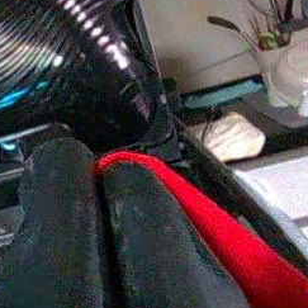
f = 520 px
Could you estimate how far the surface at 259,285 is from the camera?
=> 9.4 cm, roughly.
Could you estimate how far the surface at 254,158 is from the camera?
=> 122.7 cm, roughly.
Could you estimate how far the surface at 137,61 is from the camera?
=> 70.3 cm, roughly.
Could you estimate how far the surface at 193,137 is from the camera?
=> 72.4 cm, roughly.
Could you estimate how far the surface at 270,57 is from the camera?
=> 147.3 cm, roughly.
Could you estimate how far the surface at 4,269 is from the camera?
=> 6.5 cm, roughly.
